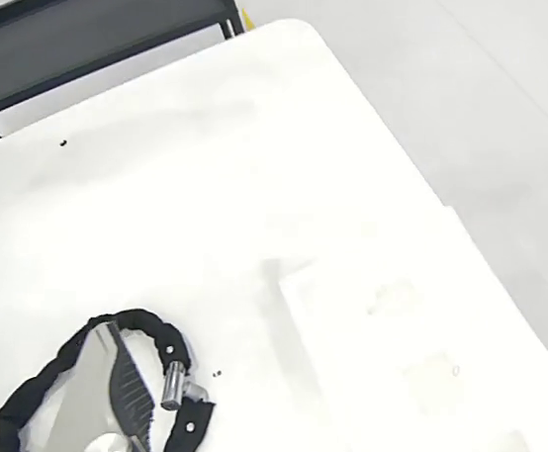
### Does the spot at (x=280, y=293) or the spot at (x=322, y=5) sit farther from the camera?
the spot at (x=322, y=5)

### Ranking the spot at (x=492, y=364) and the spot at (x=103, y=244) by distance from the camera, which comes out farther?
the spot at (x=103, y=244)

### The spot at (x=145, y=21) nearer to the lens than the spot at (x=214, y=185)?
nope

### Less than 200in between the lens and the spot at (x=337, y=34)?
yep

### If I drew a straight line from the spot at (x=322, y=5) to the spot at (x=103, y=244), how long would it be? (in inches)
approx. 59.5in

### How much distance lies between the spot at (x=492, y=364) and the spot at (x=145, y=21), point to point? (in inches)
approx. 43.7in

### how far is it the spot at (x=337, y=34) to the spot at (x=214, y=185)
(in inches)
approx. 50.9in

